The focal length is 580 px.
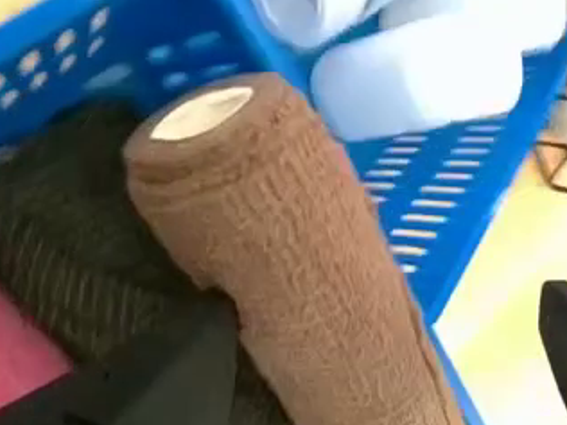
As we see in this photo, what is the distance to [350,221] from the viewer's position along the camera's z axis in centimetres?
10.2

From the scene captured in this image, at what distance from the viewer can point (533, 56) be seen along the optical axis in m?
0.20

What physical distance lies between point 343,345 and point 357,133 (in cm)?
10.5

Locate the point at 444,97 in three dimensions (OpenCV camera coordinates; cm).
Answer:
(4.8, -3.4, 16.8)

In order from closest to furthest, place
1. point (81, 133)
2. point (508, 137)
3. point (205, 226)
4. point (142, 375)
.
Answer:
point (142, 375), point (205, 226), point (81, 133), point (508, 137)

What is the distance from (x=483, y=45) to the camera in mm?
161

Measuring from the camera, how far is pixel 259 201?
0.09 m

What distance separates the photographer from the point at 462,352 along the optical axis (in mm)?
265

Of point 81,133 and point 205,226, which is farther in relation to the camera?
point 81,133

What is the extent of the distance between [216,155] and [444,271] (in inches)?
3.30

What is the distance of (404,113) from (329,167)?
86 mm

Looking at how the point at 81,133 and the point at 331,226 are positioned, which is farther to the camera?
the point at 81,133

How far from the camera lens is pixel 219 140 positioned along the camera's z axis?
92 mm

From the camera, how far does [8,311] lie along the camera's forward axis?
153mm

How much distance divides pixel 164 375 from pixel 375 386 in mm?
51

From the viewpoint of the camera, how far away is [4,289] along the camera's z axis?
0.15m

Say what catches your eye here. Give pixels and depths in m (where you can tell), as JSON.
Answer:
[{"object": "brown bandage roll", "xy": [298, 302], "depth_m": 0.102}, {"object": "dark mesh-textured block", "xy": [69, 259]}]

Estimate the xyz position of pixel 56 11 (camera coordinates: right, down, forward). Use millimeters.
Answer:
(-38, -34, 102)
